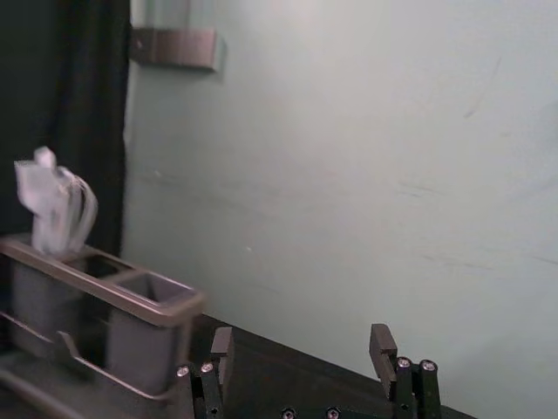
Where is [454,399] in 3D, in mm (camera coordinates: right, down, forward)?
(395, 423, 761)

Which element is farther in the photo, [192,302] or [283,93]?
[283,93]

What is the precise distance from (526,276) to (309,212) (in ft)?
1.53

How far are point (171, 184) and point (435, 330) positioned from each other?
2.492 feet

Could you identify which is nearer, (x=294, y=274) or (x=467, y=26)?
(x=467, y=26)

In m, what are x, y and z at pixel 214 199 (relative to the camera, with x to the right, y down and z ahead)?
(-0.169, -0.029, 0.916)

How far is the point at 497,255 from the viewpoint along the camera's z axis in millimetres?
701

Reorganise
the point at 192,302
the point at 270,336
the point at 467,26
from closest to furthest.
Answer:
the point at 192,302, the point at 467,26, the point at 270,336

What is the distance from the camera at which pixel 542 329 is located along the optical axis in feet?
2.25

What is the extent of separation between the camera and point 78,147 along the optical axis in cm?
90.8

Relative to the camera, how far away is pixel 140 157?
98.6cm

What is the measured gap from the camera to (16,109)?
79.2 cm

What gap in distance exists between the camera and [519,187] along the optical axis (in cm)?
67.4

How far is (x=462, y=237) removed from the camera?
0.72m

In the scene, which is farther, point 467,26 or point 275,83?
point 275,83

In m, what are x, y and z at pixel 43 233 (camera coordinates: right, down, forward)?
(-0.254, 0.025, 0.367)

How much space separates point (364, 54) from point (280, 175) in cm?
32.9

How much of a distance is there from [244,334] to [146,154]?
24.83 inches

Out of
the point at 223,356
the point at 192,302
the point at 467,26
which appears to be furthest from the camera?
the point at 467,26

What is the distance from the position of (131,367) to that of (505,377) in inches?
30.19

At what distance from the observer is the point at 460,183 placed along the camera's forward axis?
710mm

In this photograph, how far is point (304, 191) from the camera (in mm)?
830

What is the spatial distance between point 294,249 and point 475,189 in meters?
0.42
